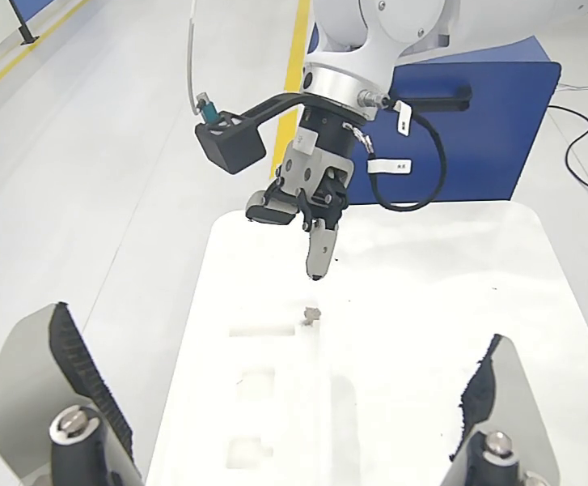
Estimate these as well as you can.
The picture puts the key at (310, 313) at a depth of 55.4 centimeters.
In this image, point (137, 102) is behind point (450, 237) by roughly 187.7 centimeters.
The blue cabinet at (481, 125) sits 71.4 centimeters from the camera.
Checking point (550, 430) against point (231, 224), the one with less depth is point (550, 430).
Point (172, 84) is at a depth of 267.8 centimeters.
